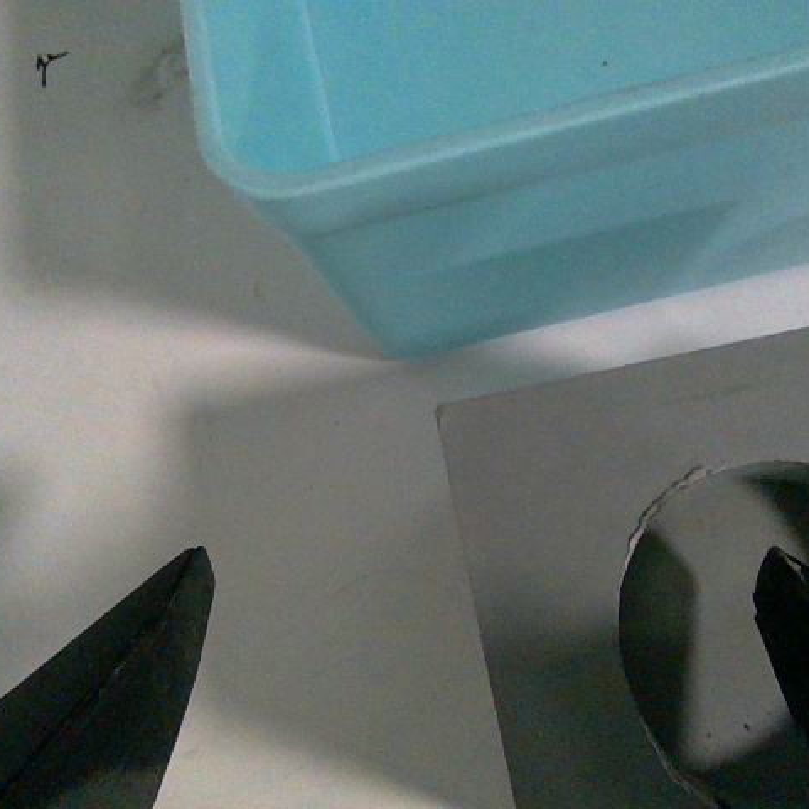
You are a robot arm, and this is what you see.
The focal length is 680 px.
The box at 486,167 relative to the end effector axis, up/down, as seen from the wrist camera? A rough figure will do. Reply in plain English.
Jog 0.05 m up.

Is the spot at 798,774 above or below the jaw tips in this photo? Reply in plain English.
The spot at 798,774 appears below the jaw tips in the photo.

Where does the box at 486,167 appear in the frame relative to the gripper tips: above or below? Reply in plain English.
In the frame, the box at 486,167 is above the gripper tips.

